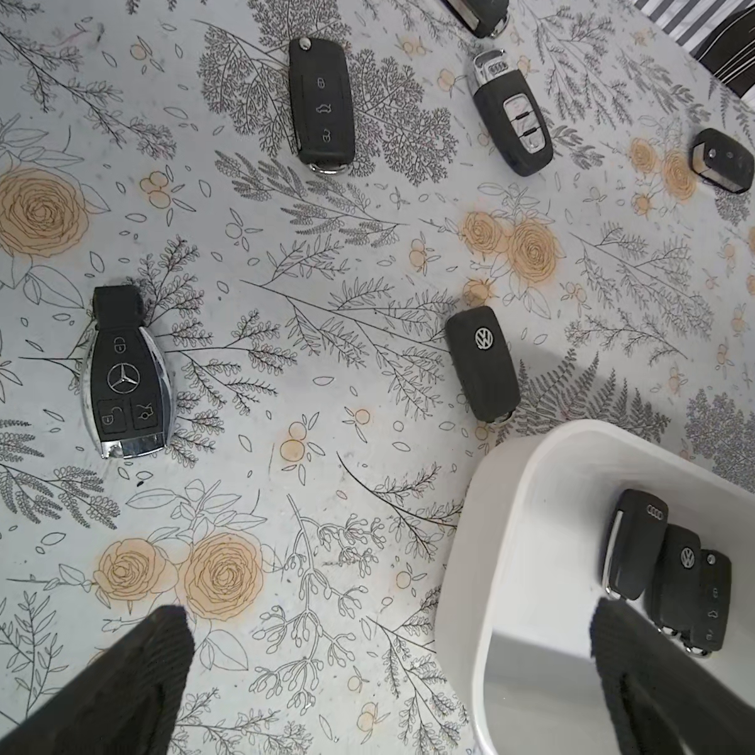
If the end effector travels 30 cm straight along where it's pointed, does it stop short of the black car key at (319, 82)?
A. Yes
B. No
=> B
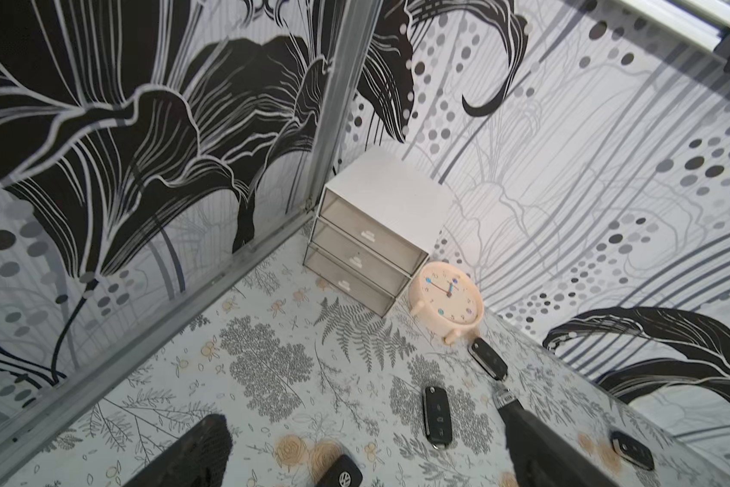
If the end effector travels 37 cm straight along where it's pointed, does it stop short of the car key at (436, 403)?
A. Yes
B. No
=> B
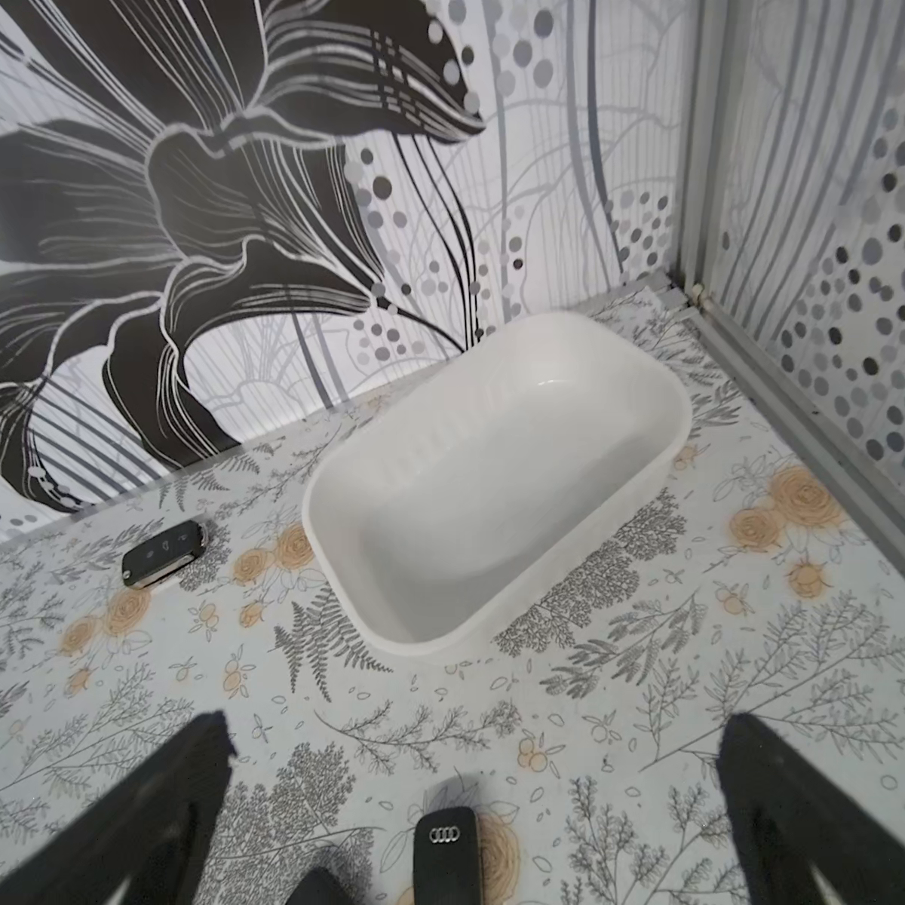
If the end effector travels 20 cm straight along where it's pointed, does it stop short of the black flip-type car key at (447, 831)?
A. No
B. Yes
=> A
